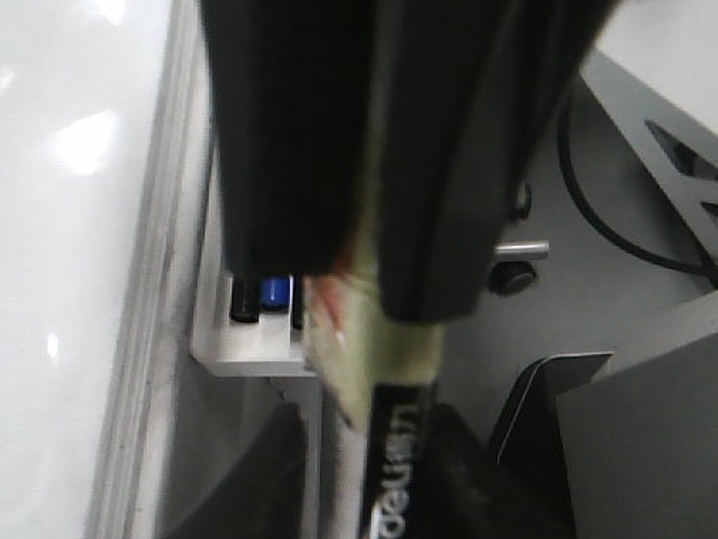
measured depth of the point at (164, 27): 0.26 m
the point at (496, 357) vs the point at (186, 270) nearer camera: the point at (186, 270)
farther object (the point at (320, 310) | the point at (179, 431)): the point at (179, 431)
depth reading for the point at (700, 518): 0.58 m
depth reading for the point at (29, 414): 0.19 m
